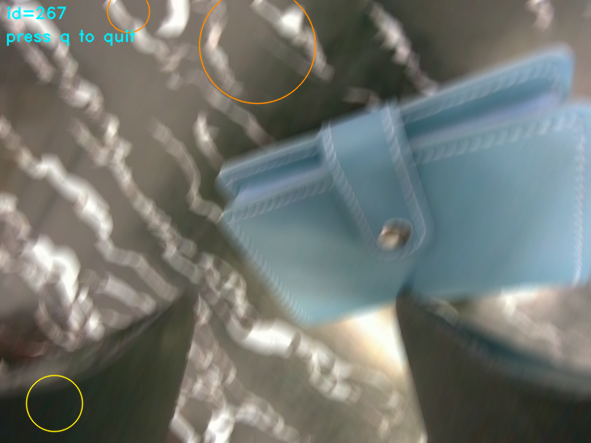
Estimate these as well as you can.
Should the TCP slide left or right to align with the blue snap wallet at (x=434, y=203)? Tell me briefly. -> Hmm, right.
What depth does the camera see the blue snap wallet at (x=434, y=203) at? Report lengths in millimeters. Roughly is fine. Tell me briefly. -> It's about 106 millimetres away.
